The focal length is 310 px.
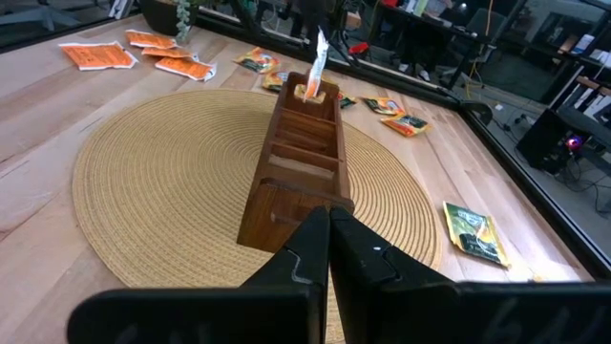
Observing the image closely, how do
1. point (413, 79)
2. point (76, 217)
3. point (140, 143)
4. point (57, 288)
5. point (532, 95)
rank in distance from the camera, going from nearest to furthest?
1. point (57, 288)
2. point (76, 217)
3. point (140, 143)
4. point (413, 79)
5. point (532, 95)

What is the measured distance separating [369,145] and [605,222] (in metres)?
3.22

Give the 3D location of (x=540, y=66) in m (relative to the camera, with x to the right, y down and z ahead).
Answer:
(3.256, -1.430, 4.210)

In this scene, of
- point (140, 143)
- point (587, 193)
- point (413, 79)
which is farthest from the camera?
point (587, 193)

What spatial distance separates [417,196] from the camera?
14.74 inches

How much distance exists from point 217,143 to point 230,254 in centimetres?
15.0

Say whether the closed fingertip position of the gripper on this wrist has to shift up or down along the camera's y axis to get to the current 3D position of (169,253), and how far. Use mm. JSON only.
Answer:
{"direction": "down", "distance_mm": 40}

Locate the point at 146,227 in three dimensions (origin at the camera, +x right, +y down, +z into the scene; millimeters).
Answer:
(-117, 43, 229)

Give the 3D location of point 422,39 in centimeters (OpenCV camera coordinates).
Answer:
(155.6, -171.9, 404.8)

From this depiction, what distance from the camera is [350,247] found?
0.244 ft

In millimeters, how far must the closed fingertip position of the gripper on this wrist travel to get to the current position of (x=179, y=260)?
151

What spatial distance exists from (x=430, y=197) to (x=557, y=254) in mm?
162

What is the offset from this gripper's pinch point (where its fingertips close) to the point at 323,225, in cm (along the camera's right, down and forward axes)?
(-0.5, -0.3, -2.1)

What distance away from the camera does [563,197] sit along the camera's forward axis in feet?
8.87

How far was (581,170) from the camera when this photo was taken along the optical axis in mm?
3089

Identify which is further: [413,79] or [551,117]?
[551,117]

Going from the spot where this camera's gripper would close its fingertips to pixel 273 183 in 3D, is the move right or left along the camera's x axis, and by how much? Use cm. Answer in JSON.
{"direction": "left", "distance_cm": 3.2}

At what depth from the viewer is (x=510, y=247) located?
350mm

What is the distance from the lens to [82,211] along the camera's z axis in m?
0.22

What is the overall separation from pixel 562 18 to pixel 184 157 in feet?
17.52

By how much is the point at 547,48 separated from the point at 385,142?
16.453 ft

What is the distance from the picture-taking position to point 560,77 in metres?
3.95

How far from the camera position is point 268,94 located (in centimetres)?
49.1

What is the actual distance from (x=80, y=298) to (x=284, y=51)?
61.8 centimetres

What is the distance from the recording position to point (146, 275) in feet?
0.66

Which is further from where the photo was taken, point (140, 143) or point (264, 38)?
point (264, 38)

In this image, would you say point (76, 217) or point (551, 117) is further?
point (551, 117)
